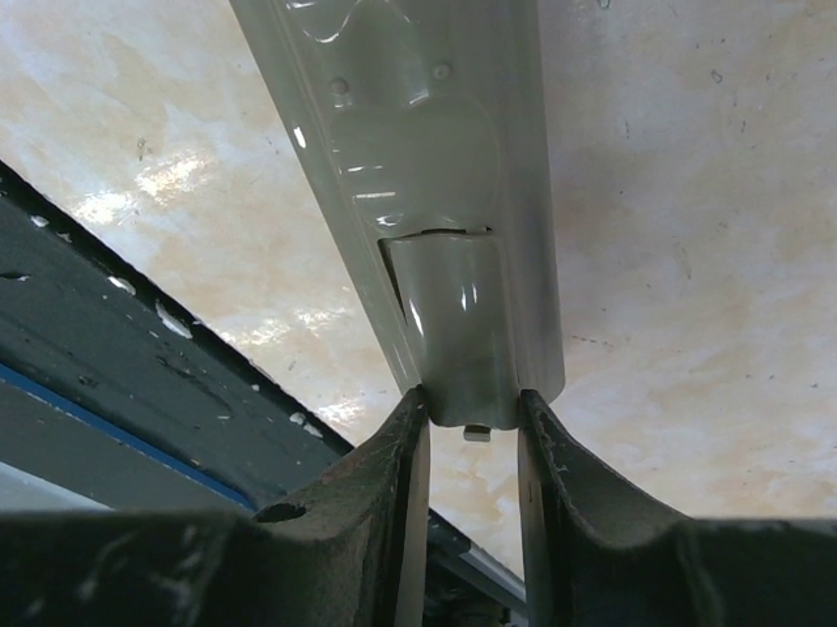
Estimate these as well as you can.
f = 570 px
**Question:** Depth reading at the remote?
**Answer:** 101 mm.

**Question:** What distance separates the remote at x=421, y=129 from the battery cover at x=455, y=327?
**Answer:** 46 mm.

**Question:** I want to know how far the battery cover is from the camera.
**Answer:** 129 mm.

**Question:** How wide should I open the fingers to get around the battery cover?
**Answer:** 23 mm.

